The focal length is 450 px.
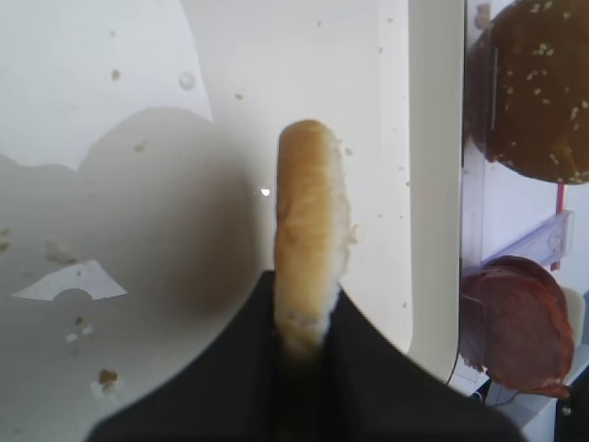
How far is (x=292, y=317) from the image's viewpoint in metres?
0.088

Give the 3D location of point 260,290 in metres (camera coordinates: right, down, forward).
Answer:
(-0.008, 0.021, 0.104)

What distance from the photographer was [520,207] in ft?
1.052

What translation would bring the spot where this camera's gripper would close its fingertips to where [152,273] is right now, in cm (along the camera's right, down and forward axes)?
(-4.9, -0.3, 3.1)

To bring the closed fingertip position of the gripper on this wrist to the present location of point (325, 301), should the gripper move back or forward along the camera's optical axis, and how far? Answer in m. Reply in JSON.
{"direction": "back", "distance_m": 0.032}

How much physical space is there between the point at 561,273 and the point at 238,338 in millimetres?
392

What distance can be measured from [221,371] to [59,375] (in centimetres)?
9.5

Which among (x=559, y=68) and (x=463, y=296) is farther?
(x=463, y=296)

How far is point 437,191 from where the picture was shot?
22.7 centimetres

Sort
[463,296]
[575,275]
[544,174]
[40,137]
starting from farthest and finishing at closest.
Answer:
1. [575,275]
2. [463,296]
3. [544,174]
4. [40,137]

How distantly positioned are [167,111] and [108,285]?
0.058 metres

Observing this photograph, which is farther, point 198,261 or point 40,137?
point 198,261

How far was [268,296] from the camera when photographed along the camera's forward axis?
10.0 cm

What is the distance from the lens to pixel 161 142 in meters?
0.146

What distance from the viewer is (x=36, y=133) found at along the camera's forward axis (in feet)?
0.406

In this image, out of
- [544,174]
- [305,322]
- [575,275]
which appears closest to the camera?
[305,322]

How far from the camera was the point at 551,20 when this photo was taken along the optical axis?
0.189 m

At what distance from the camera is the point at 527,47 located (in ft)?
0.641

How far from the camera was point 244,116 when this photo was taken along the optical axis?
0.163m

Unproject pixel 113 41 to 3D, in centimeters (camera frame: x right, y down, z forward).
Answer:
(-5.3, -4.6, 13.2)

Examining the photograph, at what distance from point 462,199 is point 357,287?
0.223 feet

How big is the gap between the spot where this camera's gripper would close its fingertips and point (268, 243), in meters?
0.061

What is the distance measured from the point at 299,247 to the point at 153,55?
87 millimetres

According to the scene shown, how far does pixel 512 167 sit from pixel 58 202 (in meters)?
0.196

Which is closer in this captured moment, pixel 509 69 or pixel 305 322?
pixel 305 322

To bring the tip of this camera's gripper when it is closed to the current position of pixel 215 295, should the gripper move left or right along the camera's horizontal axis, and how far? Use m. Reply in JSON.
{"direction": "left", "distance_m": 0.031}

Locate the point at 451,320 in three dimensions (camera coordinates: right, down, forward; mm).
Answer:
(84, 66, 244)
